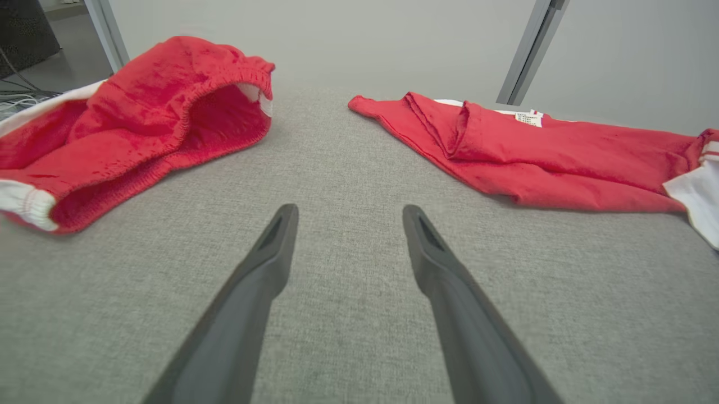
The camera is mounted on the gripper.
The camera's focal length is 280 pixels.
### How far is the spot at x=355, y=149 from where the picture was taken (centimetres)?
About 25.6 cm

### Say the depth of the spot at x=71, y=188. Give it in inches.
About 6.5 in

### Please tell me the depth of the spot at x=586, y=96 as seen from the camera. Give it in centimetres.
About 64.3 cm

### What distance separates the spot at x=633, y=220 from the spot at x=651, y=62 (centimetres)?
About 65.0 cm

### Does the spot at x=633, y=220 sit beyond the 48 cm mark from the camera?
No

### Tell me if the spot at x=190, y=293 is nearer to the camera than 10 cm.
No

